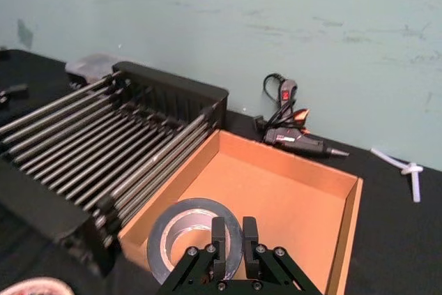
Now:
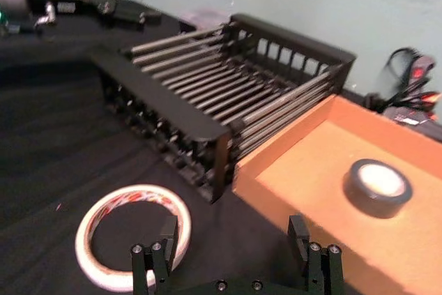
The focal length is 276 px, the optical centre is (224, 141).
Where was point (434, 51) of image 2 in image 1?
[295, 74]
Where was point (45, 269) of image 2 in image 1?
out of view
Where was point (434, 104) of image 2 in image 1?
[304, 120]
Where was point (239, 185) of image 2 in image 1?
[128, 251]
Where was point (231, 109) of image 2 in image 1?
[123, 165]
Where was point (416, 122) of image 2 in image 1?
[293, 139]
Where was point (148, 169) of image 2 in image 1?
[35, 257]
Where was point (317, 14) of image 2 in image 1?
[196, 51]
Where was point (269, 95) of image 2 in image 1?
[163, 139]
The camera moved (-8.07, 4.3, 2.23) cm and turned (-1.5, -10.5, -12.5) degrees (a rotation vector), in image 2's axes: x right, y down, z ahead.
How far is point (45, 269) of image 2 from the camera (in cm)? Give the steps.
Same point in image 1: out of view, so can't triangulate
Depth by eye ~ 20.9 cm
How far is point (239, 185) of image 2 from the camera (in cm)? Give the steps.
Same point in image 1: (128, 251)
Lens distortion: small
Without the rotation = (128, 251) rotated by (1.5, 10.5, 12.5) degrees = (163, 221)
Parallax in x = 163 - 239 = -76 px
Pixels from centre = 163 - 224 = -61 px
Depth = (focal length * move right - pixels from centre * move ahead) / parallax = (276 * (-8.07) - (-61) * 2.23) / (-76) = (-2227.32 - (-136.03)) / (-76) = -2091.29 / (-76) = 27.5 cm
